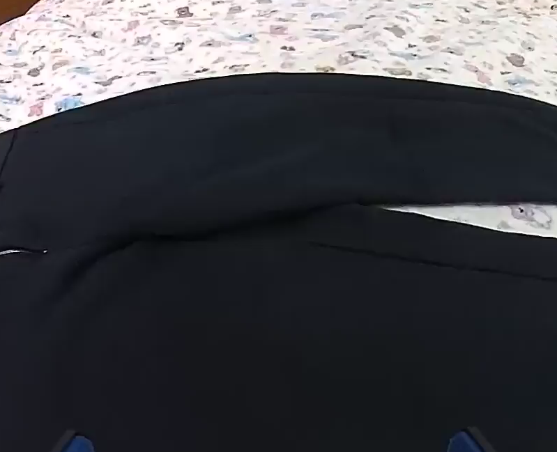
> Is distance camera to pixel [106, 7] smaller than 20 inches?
Nope
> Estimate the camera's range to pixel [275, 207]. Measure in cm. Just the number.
31.4
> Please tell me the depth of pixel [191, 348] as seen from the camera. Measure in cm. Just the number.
24.5
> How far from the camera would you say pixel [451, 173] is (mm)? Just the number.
353
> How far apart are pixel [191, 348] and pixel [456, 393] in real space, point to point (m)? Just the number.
0.161
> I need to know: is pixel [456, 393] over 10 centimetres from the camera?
Yep
